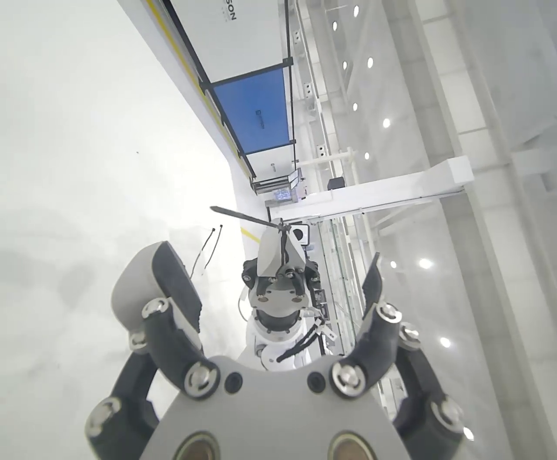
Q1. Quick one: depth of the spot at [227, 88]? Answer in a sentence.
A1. The spot at [227, 88] lies at roughly 194.5 centimetres from the camera.

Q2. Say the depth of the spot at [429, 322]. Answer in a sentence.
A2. The estimated depth of the spot at [429, 322] from the camera is 342.0 centimetres.

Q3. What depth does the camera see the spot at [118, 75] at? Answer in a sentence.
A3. From where the picture was taken, the spot at [118, 75] is about 23.8 centimetres away.

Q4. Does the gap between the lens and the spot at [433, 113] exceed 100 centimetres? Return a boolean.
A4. true

